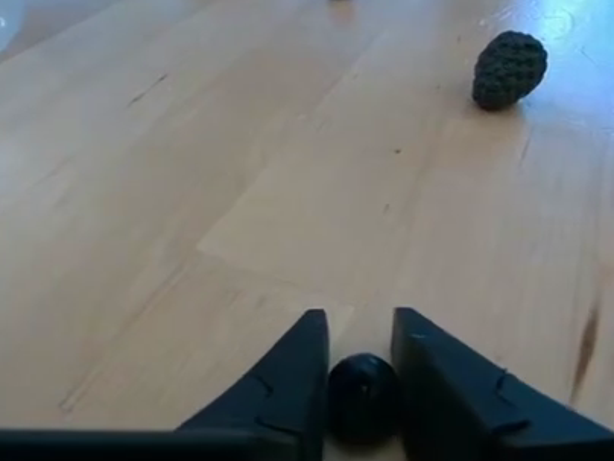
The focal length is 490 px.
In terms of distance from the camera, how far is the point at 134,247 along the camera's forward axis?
133mm

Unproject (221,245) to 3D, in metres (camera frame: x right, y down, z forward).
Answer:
(-0.023, 0.004, 0.134)

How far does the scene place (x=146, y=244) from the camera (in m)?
0.134

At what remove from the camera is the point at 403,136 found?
173 mm

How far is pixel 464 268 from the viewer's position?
128mm

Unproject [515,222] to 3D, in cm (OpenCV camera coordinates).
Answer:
(6.0, -0.2, 14.1)

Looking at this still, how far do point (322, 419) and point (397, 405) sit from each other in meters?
0.016

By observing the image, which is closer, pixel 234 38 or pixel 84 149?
pixel 84 149

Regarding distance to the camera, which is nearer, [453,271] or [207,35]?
[453,271]

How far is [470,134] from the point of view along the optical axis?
173 millimetres

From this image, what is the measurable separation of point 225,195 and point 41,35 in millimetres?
152

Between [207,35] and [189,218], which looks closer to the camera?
[189,218]

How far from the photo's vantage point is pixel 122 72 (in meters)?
0.205

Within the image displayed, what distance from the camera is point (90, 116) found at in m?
0.181

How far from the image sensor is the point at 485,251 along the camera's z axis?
13.2 centimetres

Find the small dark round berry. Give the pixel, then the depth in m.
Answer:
(362, 396), 0.094 m

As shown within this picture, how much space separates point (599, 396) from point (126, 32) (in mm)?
235

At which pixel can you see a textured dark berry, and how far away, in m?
(509, 67), 0.176 m
